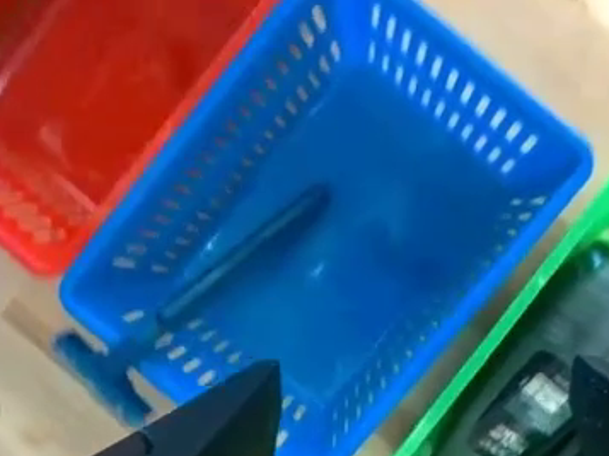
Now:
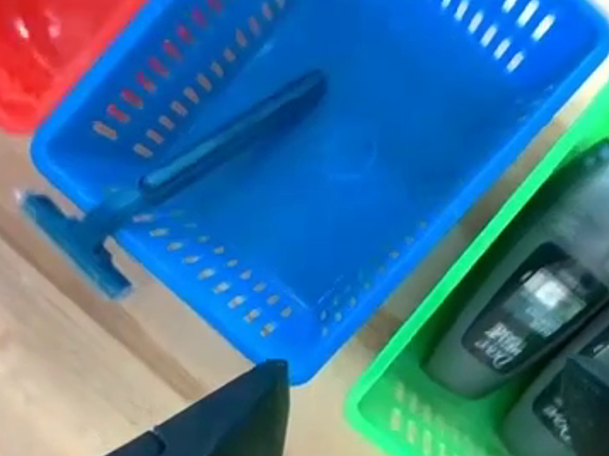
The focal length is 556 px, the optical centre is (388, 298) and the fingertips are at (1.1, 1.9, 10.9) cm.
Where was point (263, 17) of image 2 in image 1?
[266, 139]
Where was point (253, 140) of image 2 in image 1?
[262, 255]
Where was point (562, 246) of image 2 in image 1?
[555, 353]
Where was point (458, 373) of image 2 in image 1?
out of view
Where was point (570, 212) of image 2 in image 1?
[559, 322]
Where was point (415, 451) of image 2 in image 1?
out of view
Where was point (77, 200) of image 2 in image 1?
[102, 335]
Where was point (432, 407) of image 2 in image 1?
out of view
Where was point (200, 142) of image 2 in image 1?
[213, 268]
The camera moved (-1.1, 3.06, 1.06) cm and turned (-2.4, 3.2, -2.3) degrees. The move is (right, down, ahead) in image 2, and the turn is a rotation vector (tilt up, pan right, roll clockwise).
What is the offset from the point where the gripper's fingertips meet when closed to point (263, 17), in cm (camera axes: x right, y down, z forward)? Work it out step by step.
In image 1: (266, 139)
Lens distortion: small
Without the rotation = (266, 139) rotated by (2.4, -3.2, 2.3) degrees = (238, 106)
Parallax in y = 106 - 17 = 89 px
Pixels from centre = 106 - 298 = -192 px
Depth = (focal length * move down - pixels from centre * move ahead) / parallax = (556 * 3.06 - (-192) * 1.06) / 89 = (1701.36 - (-203.52)) / 89 = 1904.88 / 89 = 21.4 cm
Right of the camera = (x - centre x) * depth / focal length = (263 - 388) * 21.4 / 556 = -4.8 cm
Down from the camera = (y - centre y) * depth / focal length = (17 - 298) * 21.4 / 556 = -10.8 cm
Offset = (right, down, depth) - fingertips = (-4.8, -10.8, 21.4) - (1.1, 1.9, 10.9) = (-5.9, -12.7, 10.5) cm
Would the fingertips close on that exact spot? no
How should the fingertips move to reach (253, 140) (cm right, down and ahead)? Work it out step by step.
In image 1: (262, 255)
Lens distortion: small
Without the rotation = (262, 255) rotated by (2.4, -3.2, 2.3) degrees = (231, 225)
Parallax in y = 225 - 140 = 85 px
Pixels from centre = 225 - 298 = -73 px
Depth = (focal length * move down - pixels from centre * move ahead) / parallax = (556 * 3.06 - (-73) * 1.06) / 85 = (1701.36 - (-77.38)) / 85 = 1778.74 / 85 = 20.9 cm
Right of the camera = (x - centre x) * depth / focal length = (253 - 388) * 20.9 / 556 = -5.1 cm
Down from the camera = (y - centre y) * depth / focal length = (140 - 298) * 20.9 / 556 = -5.9 cm
Offset = (right, down, depth) - fingertips = (-5.1, -5.9, 20.9) - (1.1, 1.9, 10.9) = (-6.2, -7.8, 10.0) cm
Would the fingertips close on that exact spot? no
